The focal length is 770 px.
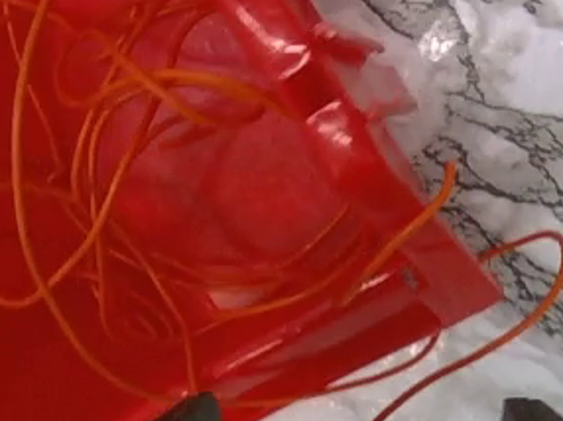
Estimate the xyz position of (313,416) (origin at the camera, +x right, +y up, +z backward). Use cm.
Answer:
(0.9, -6.1, -22.5)

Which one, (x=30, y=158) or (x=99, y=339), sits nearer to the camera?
(x=99, y=339)

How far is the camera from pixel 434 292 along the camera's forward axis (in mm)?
162

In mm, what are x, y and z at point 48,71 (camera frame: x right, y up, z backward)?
(-63, 37, -231)

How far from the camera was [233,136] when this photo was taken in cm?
21.8

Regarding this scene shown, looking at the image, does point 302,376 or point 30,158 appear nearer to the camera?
point 302,376

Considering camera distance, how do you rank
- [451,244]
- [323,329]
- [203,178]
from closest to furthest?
[451,244] → [323,329] → [203,178]

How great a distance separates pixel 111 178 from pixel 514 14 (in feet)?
0.391

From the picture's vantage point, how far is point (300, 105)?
0.132 m

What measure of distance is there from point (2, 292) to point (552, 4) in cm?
15.3

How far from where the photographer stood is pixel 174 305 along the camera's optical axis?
0.218m

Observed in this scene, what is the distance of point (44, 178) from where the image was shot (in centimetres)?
23.3

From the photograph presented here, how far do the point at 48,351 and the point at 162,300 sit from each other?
3.6 centimetres

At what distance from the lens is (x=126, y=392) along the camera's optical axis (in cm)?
19.9

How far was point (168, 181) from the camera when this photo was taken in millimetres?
226

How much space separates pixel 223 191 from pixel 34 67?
6.2cm

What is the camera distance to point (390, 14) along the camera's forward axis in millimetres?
202

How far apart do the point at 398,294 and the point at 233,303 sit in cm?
6.6

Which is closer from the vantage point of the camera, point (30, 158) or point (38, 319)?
point (38, 319)

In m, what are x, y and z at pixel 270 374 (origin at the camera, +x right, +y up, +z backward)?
(-0.003, -0.039, -0.184)

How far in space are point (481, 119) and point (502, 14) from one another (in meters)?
0.026

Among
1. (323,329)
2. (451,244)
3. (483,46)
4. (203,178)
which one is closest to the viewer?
(451,244)

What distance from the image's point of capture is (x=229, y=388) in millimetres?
185
